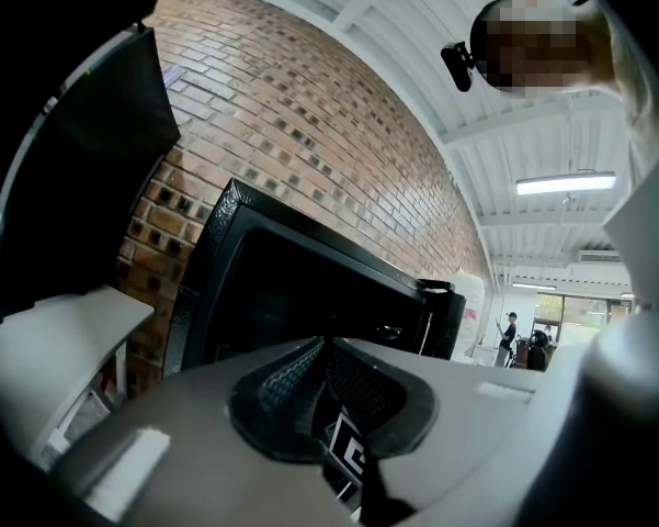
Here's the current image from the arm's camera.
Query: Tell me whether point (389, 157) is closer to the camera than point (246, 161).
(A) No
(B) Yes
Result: (A)
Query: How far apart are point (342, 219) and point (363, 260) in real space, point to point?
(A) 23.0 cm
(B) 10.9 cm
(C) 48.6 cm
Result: (C)
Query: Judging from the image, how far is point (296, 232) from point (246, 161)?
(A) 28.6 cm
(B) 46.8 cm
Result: (B)
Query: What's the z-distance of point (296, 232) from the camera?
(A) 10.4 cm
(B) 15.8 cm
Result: (B)
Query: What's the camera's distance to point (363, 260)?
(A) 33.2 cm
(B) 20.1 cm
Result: (B)
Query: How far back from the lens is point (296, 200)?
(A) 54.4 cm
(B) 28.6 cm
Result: (A)
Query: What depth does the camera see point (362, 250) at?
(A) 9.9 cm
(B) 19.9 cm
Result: (B)
